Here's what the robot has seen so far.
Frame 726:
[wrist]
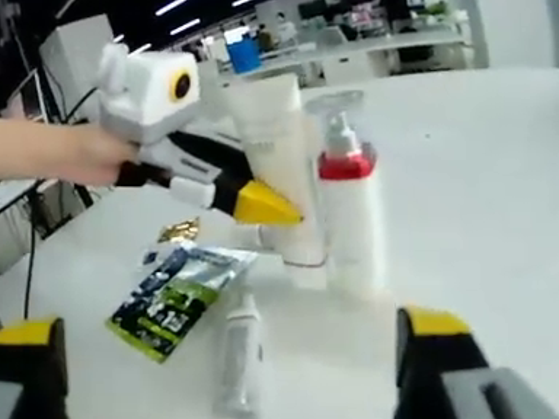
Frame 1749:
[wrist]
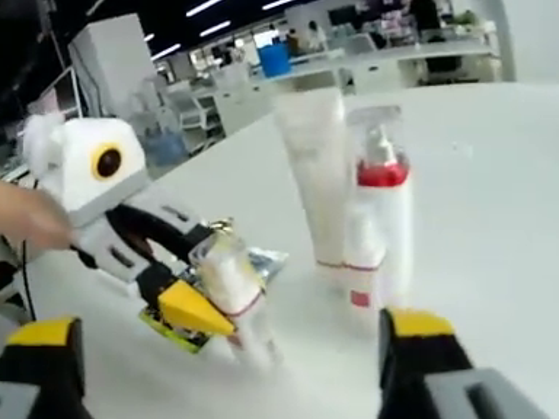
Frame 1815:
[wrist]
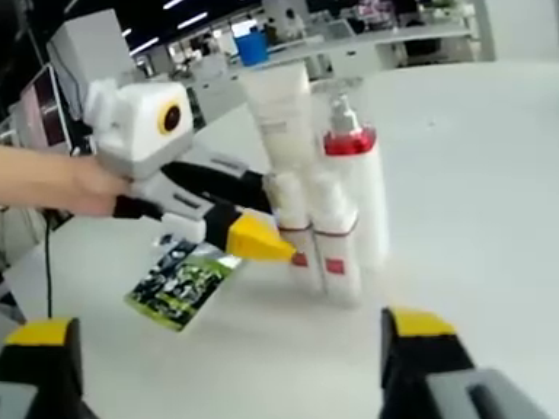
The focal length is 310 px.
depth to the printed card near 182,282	32.4 cm
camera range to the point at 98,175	22.9 cm
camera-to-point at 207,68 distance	302.3 cm
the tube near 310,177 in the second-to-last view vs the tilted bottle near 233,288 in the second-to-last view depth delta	7.4 cm
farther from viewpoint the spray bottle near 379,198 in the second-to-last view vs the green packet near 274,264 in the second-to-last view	the green packet
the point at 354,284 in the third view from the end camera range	23.8 cm
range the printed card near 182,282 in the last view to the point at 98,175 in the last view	15.5 cm
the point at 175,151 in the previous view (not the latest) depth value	360.6 cm
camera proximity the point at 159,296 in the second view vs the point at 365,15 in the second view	the point at 159,296 in the second view
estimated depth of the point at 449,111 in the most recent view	52.7 cm
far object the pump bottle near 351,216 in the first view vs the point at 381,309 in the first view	the point at 381,309 in the first view
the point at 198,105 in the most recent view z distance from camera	318.7 cm
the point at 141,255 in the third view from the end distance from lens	40.2 cm
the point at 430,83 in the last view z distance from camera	71.8 cm
